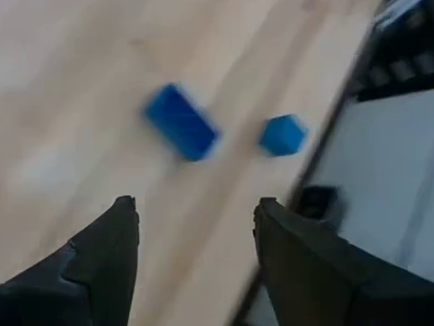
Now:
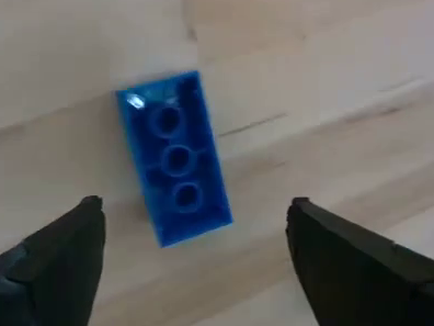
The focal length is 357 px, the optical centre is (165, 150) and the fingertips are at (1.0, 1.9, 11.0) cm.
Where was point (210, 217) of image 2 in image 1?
[215, 138]
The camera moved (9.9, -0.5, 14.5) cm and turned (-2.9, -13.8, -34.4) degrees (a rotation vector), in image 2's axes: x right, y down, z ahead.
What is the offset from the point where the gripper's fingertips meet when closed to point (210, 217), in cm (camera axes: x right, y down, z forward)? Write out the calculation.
In image 1: (215, 138)
Lens distortion: small
Corrected for the turn = (215, 138) rotated by (2.9, 13.8, 34.4) degrees = (306, 178)
Disparity in x = 306 - 210 = 96 px
Pixels from centre = 306 - 165 = 141 px
Depth = (focal length * move right - pixels from centre * move ahead) / disparity = (357 * 9.9 - 141 * 14.5) / 96 = (3534.3 - 2044.5) / 96 = 1489.8 / 96 = 15.5 cm
Right of the camera = (x - centre x) * depth / focal length = (210 - 165) * 15.5 / 357 = 2.0 cm
Down from the camera = (y - centre y) * depth / focal length = (217 - 150) * 15.5 / 357 = 2.9 cm
Offset = (right, down, depth) - fingertips = (2.0, 2.9, 15.5) - (1.0, 1.9, 11.0) = (1.0, 1.0, 4.5) cm
Would the fingertips close on that exact spot? no
